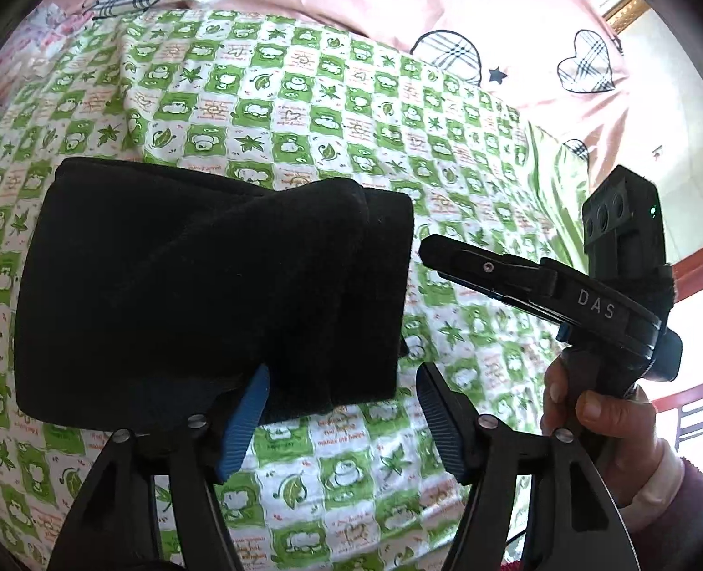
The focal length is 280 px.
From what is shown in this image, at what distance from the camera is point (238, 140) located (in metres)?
0.21

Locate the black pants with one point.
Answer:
(202, 287)

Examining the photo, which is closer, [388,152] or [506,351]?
[506,351]

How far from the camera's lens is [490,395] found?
23.2 centimetres

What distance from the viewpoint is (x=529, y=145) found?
416mm

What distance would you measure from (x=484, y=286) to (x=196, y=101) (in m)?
0.30

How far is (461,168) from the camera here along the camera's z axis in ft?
1.11

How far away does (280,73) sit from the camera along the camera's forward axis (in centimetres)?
24.5

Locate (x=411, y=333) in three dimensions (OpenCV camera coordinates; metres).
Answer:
(0.050, 0.039, 0.227)

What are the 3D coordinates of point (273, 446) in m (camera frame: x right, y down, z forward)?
(-0.050, 0.104, 0.156)

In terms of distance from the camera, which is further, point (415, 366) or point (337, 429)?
point (415, 366)

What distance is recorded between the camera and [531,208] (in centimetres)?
39.4

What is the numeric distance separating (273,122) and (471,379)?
312 millimetres

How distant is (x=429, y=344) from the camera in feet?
0.75

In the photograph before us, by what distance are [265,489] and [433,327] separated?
7.34 inches

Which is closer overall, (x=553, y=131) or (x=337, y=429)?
(x=337, y=429)

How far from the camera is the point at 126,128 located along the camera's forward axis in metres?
0.16

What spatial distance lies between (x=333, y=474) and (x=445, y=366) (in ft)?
0.42
